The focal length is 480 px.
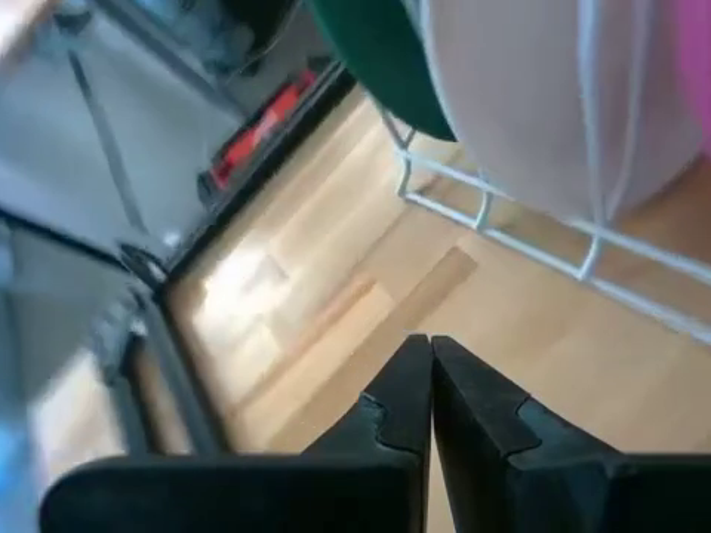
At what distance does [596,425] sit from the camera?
0.223m

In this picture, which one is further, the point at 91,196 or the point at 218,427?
the point at 91,196

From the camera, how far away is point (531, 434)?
6.0cm

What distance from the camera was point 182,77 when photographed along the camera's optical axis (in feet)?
6.429

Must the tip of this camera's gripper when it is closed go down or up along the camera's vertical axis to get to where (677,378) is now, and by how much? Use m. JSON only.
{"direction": "down", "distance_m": 0.032}

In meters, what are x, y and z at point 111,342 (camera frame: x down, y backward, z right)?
(0.067, -0.431, -0.212)

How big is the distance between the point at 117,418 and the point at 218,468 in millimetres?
417

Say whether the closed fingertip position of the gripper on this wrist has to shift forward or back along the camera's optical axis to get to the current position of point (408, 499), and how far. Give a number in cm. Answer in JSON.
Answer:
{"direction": "back", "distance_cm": 7.3}

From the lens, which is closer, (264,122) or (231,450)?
(231,450)

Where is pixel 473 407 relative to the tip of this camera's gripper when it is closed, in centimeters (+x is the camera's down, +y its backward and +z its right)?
(0.1, 3.9, 0.0)

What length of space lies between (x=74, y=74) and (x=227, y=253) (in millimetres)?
3555

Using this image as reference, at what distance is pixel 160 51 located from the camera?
6.104 feet

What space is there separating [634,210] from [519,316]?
84 mm

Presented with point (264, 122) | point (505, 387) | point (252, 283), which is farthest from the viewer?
point (264, 122)

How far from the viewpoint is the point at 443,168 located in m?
0.329

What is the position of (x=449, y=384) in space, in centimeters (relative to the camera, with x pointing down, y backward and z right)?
(2.0, -8.1, 1.6)

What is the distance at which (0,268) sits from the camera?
2.808m

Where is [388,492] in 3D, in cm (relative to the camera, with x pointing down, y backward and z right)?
(1.6, -3.4, 0.2)

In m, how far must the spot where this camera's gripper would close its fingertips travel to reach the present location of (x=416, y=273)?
0.204

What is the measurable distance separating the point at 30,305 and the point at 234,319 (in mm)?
2630

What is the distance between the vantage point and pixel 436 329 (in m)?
0.288

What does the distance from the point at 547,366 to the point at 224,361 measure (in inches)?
9.59

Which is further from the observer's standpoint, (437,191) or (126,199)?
(126,199)

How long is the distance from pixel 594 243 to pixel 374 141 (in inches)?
7.55

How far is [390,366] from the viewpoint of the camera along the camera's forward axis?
85 mm

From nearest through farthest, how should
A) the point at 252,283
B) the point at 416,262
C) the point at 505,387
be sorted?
the point at 505,387, the point at 416,262, the point at 252,283

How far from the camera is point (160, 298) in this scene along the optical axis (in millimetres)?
439
